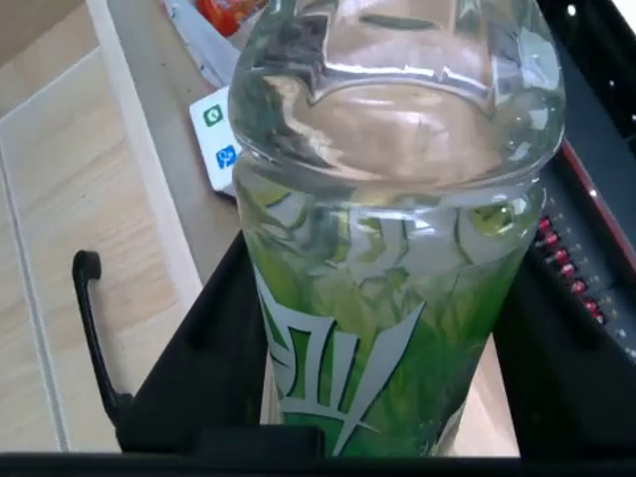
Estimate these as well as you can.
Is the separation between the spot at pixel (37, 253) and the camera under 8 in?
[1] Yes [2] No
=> [2] No
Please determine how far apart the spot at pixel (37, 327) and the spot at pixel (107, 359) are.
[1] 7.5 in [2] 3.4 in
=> [2] 3.4 in
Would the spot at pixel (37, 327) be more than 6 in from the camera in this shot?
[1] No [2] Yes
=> [2] Yes
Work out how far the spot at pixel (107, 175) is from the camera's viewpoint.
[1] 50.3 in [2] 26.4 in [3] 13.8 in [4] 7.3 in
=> [3] 13.8 in
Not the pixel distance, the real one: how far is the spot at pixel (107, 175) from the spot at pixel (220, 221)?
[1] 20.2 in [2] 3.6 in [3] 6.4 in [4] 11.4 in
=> [2] 3.6 in
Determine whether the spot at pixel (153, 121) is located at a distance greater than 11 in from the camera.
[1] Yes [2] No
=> [1] Yes
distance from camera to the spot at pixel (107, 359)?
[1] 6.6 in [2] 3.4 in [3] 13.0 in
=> [3] 13.0 in
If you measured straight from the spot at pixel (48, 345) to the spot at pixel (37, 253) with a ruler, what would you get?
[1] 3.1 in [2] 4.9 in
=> [1] 3.1 in
